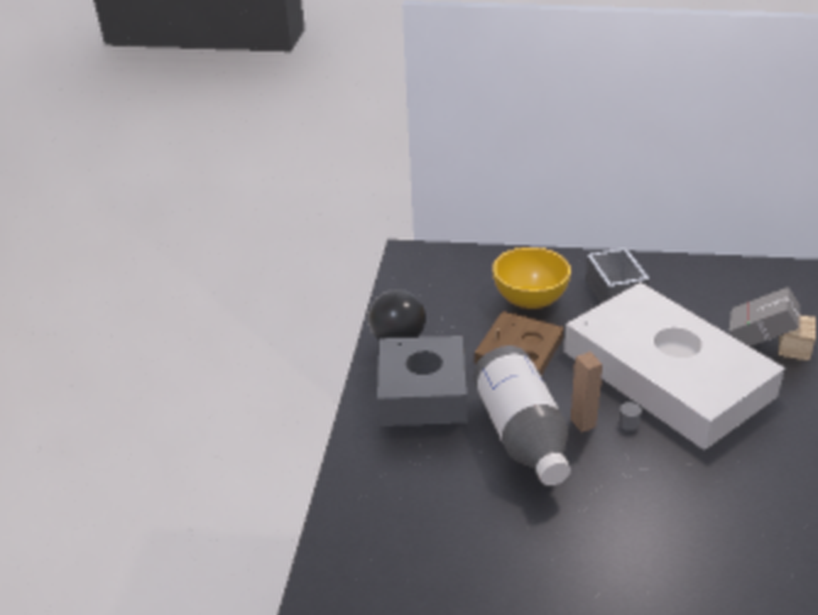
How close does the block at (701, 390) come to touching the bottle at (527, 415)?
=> 0.072 meters
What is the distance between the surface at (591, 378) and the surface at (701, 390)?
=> 0.125 meters
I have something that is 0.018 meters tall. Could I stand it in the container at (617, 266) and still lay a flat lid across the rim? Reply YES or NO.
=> YES
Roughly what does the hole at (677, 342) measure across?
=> 0.053 meters
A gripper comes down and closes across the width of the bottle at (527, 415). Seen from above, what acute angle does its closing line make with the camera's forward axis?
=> 76°
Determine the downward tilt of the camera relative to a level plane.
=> 37°
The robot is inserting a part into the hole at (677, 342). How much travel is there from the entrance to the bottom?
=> 0.020 meters
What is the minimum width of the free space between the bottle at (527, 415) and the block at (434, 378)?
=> 0.009 meters
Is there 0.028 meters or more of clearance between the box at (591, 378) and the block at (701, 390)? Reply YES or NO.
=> YES
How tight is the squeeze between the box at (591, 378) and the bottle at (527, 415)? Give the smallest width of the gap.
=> 0.024 meters
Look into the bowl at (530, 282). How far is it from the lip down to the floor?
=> 0.042 meters
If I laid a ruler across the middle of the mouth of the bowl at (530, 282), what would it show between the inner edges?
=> 0.089 meters
